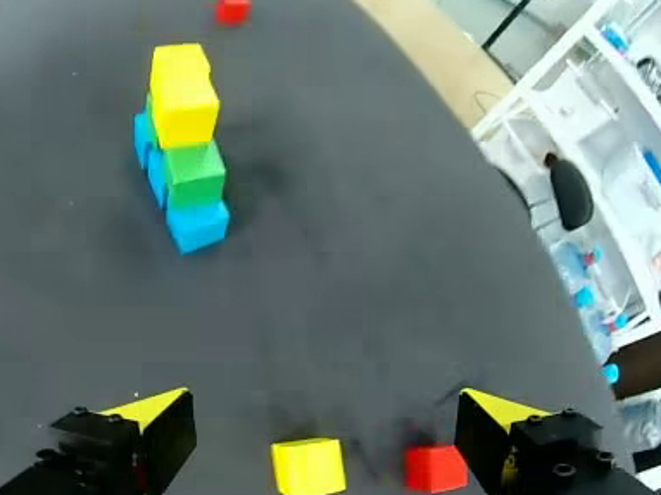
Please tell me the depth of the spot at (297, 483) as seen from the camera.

15.5 cm.

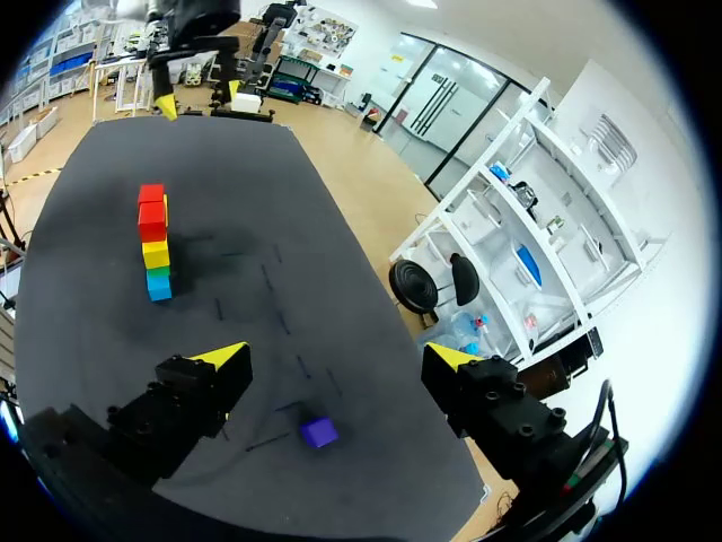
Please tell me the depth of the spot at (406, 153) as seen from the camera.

321.5 cm.

